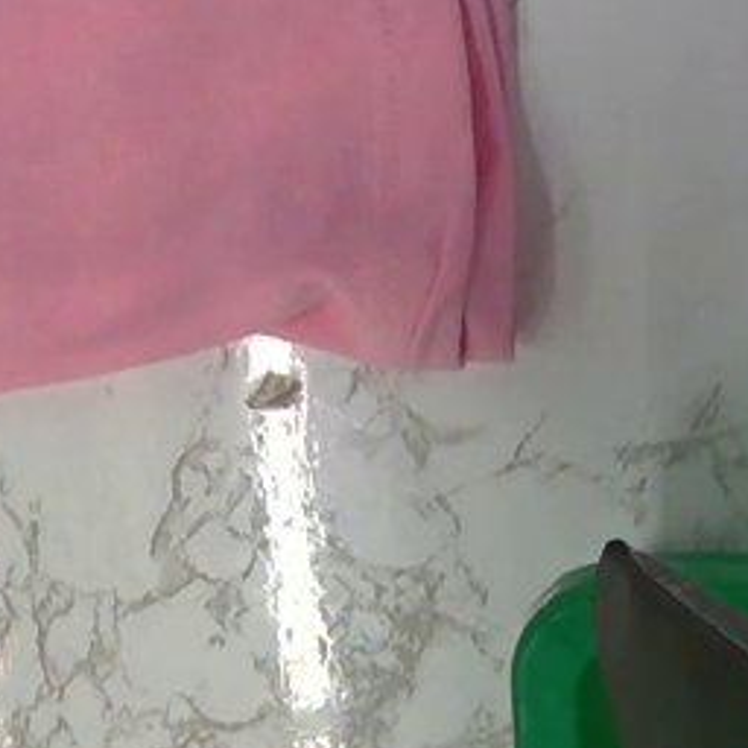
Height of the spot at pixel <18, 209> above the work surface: 0.0 centimeters
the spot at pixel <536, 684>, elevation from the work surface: 6.3 centimeters
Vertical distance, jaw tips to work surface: 10.7 centimeters
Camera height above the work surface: 24.0 centimeters
